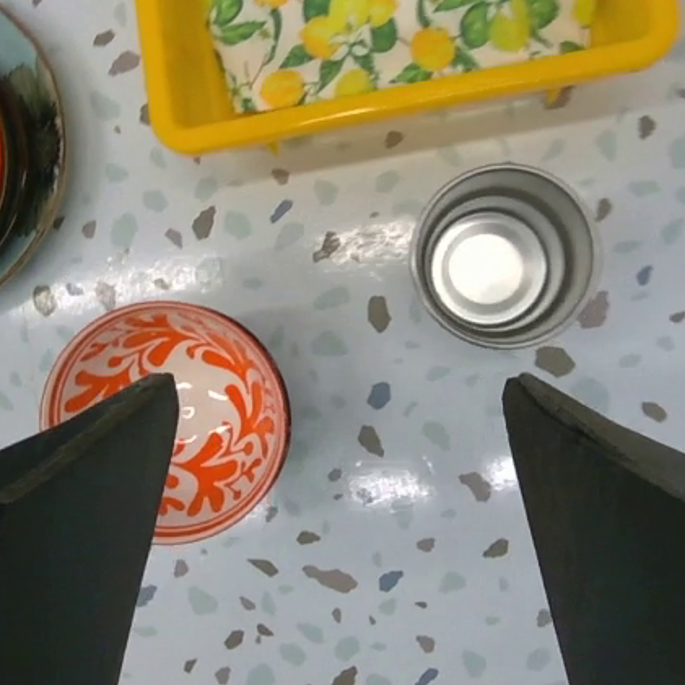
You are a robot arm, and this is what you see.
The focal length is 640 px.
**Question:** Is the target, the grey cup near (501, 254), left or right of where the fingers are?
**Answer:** right

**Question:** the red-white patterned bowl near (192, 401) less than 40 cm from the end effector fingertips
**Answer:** yes

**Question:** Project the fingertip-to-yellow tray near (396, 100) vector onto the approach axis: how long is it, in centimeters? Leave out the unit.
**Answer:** 18.2

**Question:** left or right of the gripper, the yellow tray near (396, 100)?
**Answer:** right

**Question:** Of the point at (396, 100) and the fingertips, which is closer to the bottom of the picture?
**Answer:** the fingertips

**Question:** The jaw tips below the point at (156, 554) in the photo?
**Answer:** no

